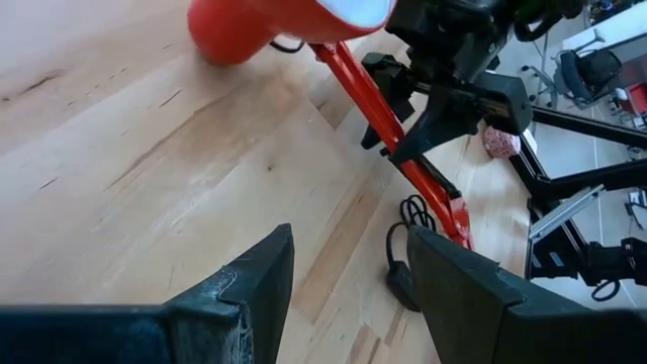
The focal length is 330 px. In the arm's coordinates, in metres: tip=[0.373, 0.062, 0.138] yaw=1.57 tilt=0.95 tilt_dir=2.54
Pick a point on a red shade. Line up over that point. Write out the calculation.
Red shade: at (253, 24)
Spot straight below the gripper: (204, 278)
Offset right in the image ≈ -0.014 m, after correcting for the viewing angle (in raw pixels, the point is right of the landing spot)
Offset up in the image ≈ 0.155 m
Image right, in the arm's axes = (cos(yaw), sin(yaw)) = (cos(1.57), sin(1.57)) = (0.001, 1.000)
Image up, in the arm's axes = (-sin(yaw), cos(yaw)) = (-1.000, 0.001)
Move = offset right × image right + offset up × image up = -0.014 × (0.001, 1.000) + 0.155 × (-1.000, 0.001) = (-0.155, -0.014) m
Target = tip + move = (0.373, 0.062) + (-0.155, -0.014) = (0.218, 0.048) m
Distance to move = √((-0.155)² + (-0.014)²) = 0.156 m
Lined up before the move (within 0.02 m)? 0.156 ≥ 0.02, so no
